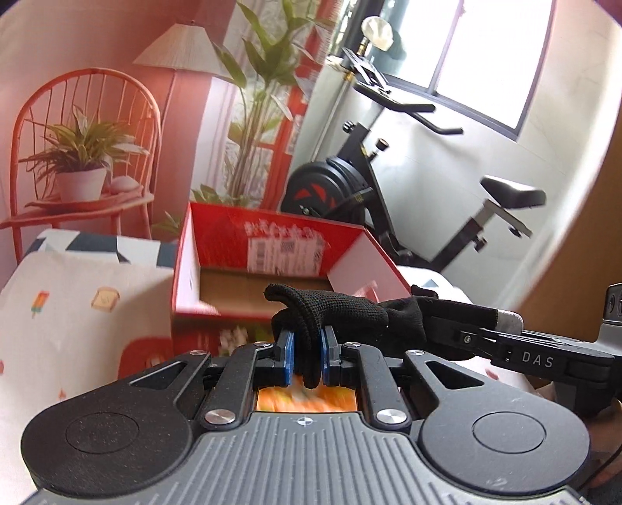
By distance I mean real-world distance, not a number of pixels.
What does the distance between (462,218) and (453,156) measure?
254 mm

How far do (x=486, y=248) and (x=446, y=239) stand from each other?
0.18 meters

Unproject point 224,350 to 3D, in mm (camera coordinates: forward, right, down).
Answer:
(263, -78, 84)

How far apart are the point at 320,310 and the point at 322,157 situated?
131.7cm

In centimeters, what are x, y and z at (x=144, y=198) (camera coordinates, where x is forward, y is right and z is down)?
(67.6, -43.1, -17.3)

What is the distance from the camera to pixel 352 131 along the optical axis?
1.02 metres

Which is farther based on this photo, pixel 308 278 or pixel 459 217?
pixel 459 217

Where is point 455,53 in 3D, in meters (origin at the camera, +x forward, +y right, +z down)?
(0.948, 0.688, -0.968)

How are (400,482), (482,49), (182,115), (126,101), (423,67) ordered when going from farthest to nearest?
(423,67)
(482,49)
(182,115)
(126,101)
(400,482)

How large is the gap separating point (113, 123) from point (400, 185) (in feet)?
3.68

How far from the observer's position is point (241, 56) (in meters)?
0.60

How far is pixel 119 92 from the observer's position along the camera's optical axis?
1.505 feet

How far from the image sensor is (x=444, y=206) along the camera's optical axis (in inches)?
42.59

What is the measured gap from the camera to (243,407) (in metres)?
0.06

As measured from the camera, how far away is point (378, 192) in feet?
3.37

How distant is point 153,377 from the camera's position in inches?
2.88

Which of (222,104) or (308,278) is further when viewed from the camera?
(222,104)

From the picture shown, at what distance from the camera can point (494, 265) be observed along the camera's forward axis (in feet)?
3.27

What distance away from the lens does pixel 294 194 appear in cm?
122.4

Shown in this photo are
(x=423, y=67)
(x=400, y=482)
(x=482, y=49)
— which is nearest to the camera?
(x=400, y=482)

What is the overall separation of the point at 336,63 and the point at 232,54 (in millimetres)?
718

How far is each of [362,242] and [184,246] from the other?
0.28 metres

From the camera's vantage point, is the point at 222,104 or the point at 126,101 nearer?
the point at 126,101
